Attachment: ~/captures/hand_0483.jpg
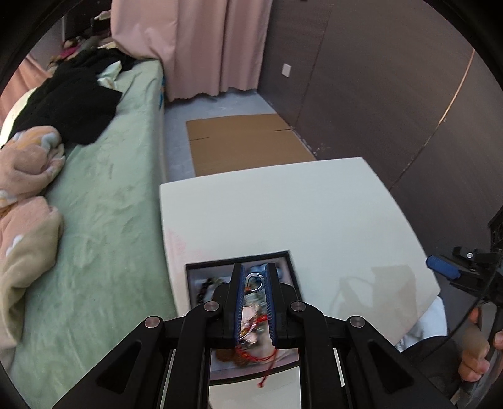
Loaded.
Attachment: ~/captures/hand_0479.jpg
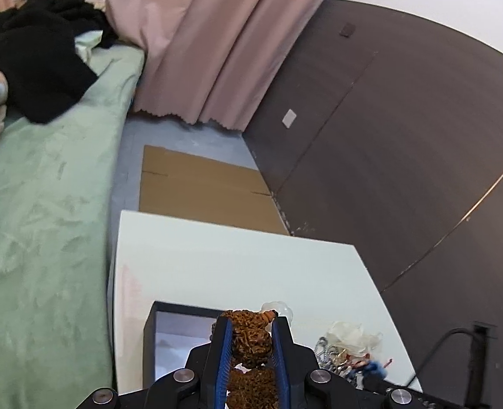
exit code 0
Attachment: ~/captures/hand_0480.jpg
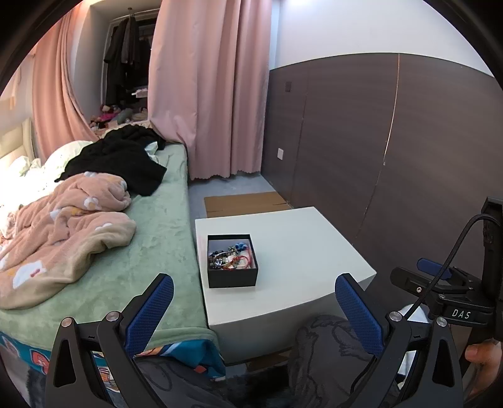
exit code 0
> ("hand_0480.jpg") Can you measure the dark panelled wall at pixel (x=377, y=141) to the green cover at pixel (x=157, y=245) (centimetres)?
96.3
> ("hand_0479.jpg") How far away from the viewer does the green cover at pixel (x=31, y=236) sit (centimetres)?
22.2
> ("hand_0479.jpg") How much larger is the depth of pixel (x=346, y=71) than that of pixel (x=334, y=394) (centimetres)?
103.5
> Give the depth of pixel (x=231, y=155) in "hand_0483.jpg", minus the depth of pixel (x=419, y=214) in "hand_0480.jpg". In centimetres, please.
42.9
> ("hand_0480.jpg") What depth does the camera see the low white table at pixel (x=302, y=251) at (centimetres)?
51.5
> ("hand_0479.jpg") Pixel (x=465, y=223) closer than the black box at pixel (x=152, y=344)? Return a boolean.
False
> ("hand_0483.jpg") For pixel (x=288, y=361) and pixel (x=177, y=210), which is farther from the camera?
pixel (x=177, y=210)
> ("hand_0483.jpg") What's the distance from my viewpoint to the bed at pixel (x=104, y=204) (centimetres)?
24.7
